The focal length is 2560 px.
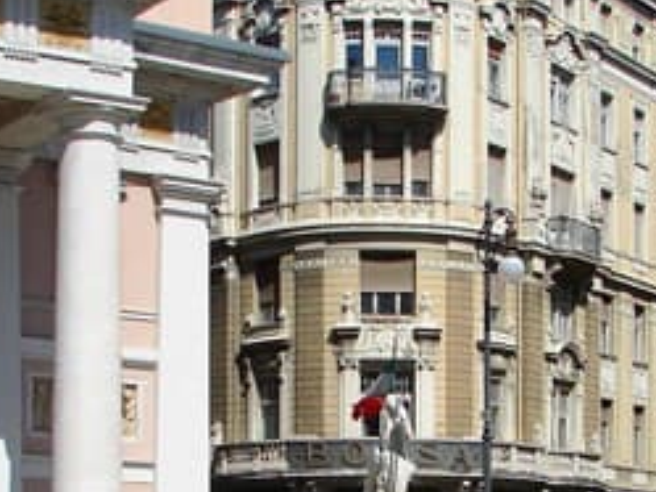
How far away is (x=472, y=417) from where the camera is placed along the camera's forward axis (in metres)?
62.5

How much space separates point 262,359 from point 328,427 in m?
2.97

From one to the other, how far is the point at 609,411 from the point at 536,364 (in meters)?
6.05

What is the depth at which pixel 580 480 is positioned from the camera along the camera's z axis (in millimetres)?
66759

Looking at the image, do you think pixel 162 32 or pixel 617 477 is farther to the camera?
pixel 617 477

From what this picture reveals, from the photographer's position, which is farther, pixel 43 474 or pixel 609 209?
pixel 609 209

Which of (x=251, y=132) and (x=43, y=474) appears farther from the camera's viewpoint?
(x=251, y=132)

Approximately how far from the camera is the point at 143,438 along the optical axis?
36740mm

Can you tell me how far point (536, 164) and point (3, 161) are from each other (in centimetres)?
3178

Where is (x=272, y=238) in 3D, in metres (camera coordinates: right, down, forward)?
(-1.37, -0.20, 63.29)

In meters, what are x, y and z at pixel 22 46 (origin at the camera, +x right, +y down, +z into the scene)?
(-3.90, -2.56, 32.55)

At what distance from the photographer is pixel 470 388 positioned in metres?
62.8

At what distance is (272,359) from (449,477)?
549 centimetres

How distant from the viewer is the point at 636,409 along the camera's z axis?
2849 inches

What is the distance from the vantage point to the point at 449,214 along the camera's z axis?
62.9 meters

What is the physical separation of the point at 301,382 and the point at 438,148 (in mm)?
6658

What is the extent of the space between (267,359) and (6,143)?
28737 millimetres

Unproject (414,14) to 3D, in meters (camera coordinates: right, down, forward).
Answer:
(2.13, -5.68, 62.76)

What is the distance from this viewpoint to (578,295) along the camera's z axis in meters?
68.3

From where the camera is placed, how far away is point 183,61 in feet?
121

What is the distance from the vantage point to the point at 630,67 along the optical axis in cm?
7240
